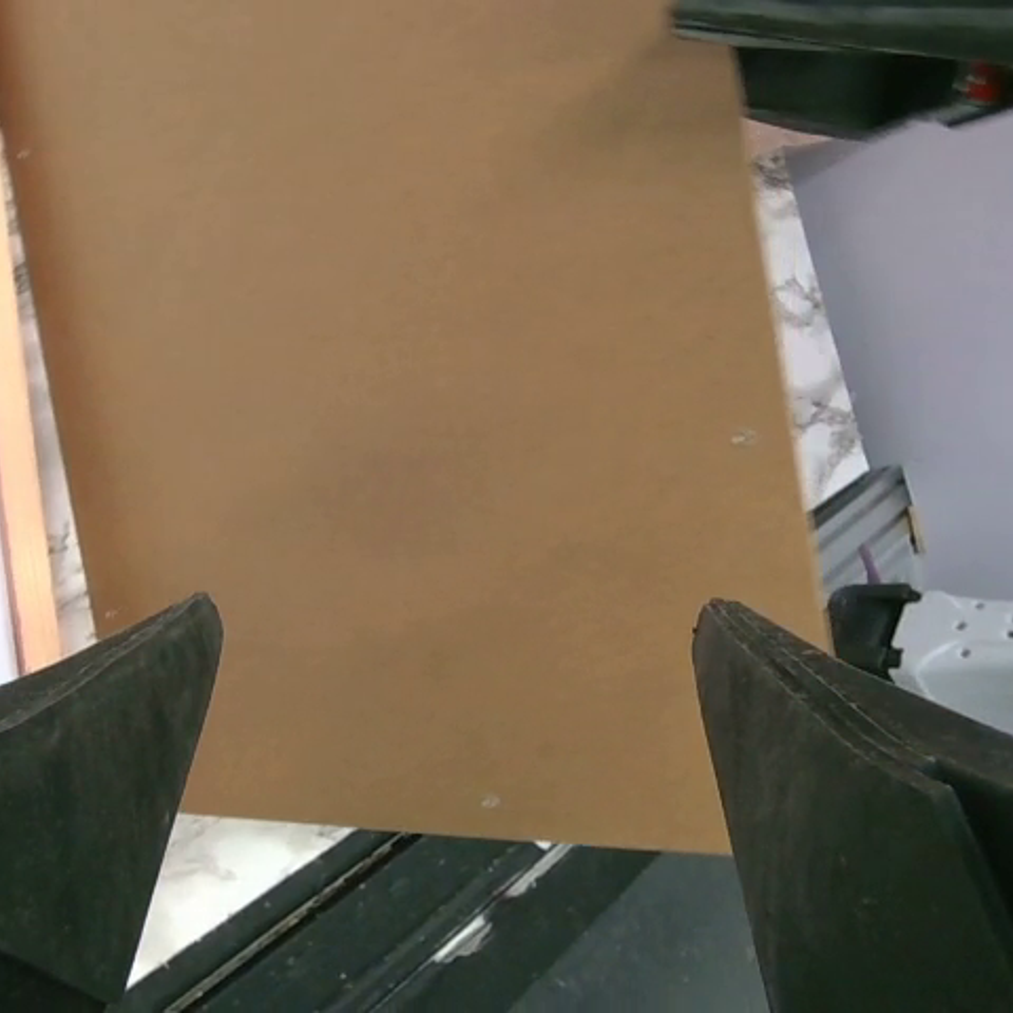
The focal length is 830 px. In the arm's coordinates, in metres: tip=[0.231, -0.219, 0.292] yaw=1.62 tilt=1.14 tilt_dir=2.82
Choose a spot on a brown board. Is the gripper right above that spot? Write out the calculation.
Brown board: pixel (397, 279)
Going straight down, the gripper lands at: (102, 630)
Gap right in the image ~ 0.039 m
Gap up in the image ~ 0.107 m
Image right, in the arm's axes = (cos(yaw), sin(yaw)) = (cos(1.62), sin(1.62)) = (-0.049, 0.999)
Image up, in the arm's axes = (-sin(yaw), cos(yaw)) = (-0.999, -0.049)
Move = gap right * image right + gap up * image up = 0.039 * (-0.049, 0.999) + 0.107 * (-0.999, -0.049) = (-0.109, 0.034) m
New position = tip + move = (0.231, -0.219) + (-0.109, 0.034) = (0.122, -0.185) m
Length of the move = sqrt((-0.109)**2 + 0.034**2) = 0.114 m
Lined up (within 0.02 m)? 0.114 >= 0.02, so no
